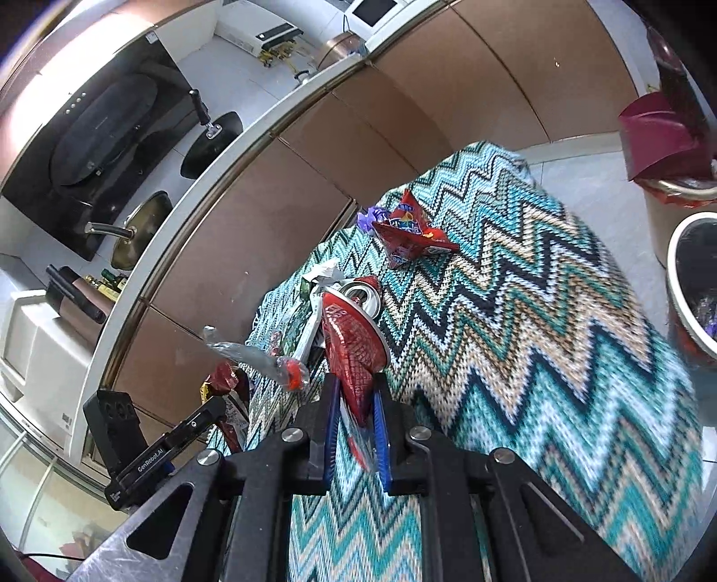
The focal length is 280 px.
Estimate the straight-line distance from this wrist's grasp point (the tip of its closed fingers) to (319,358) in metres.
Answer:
0.202

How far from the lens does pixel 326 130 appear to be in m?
0.735

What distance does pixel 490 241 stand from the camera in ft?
0.689

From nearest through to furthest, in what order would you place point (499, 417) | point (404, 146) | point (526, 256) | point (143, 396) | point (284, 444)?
point (284, 444)
point (499, 417)
point (526, 256)
point (143, 396)
point (404, 146)

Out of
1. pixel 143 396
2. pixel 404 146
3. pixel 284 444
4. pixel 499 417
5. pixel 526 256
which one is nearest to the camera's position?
pixel 284 444

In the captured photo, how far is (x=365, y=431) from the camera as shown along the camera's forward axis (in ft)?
0.358

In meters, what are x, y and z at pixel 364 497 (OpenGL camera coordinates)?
(0.007, -0.136, -0.169)

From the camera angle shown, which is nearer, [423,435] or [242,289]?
[423,435]

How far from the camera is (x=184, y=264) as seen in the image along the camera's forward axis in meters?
0.580

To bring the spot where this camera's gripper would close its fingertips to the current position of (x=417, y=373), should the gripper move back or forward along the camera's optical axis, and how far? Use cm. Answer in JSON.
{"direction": "forward", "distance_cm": 7.4}

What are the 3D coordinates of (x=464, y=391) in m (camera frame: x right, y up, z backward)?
(0.071, -0.052, -0.163)

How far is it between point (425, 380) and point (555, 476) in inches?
4.66

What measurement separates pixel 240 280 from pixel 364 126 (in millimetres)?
665

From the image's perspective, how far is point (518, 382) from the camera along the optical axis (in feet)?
0.452

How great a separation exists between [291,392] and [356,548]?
0.218 m

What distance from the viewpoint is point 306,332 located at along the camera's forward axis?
313 mm

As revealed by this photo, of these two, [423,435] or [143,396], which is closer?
[423,435]

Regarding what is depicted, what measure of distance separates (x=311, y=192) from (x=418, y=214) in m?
0.560

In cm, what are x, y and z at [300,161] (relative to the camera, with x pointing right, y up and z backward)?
(-15.7, 43.7, -70.8)

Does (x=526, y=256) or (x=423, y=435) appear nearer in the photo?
(x=423, y=435)

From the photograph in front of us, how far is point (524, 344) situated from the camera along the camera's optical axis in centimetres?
14.7

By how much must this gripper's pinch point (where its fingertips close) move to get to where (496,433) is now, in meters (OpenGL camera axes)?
(0.080, -0.033, -0.002)

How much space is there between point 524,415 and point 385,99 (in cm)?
114.3

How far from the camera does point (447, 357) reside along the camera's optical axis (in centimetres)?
19.1

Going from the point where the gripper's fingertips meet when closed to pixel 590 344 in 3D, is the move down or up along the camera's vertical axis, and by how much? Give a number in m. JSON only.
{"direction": "up", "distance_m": 0.018}

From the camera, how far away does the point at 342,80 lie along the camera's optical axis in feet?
2.426

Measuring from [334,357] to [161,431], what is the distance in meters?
0.741
